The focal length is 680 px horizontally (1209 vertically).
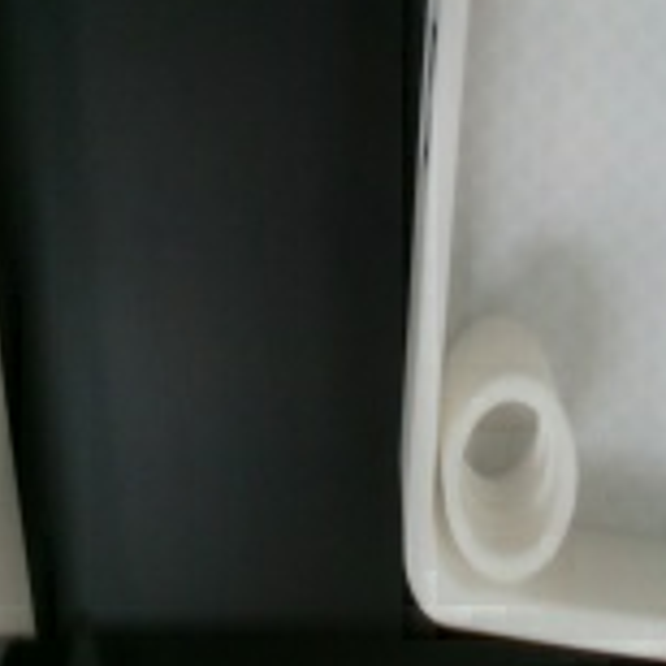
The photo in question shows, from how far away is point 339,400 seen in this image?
0.203 meters

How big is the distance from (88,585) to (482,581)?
12.6cm

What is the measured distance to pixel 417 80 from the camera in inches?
7.20

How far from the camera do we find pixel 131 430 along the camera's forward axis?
0.690ft

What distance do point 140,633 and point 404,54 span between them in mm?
134

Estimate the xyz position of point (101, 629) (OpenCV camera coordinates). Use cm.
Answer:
(-7.6, 5.4, 22.5)

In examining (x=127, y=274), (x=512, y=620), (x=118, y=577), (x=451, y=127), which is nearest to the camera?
(x=451, y=127)

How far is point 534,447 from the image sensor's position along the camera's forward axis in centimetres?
19.2

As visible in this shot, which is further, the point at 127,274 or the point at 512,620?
the point at 127,274

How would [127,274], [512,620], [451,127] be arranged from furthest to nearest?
[127,274]
[512,620]
[451,127]

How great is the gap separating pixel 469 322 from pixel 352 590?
0.061 m

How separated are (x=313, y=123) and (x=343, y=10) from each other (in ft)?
0.062

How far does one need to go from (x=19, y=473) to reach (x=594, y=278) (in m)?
0.176

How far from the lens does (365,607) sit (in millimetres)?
216

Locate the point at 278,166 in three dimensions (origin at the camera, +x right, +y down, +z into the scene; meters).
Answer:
(-0.015, -0.026, 0.191)

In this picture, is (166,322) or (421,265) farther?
(166,322)

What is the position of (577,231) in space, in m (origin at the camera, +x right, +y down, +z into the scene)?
(0.067, -0.016, 0.187)

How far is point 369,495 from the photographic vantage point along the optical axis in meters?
0.209

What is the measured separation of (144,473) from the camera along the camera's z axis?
21.3cm

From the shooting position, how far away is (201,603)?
221mm

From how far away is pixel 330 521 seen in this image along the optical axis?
0.211 metres

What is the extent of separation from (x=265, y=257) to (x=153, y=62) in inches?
1.69
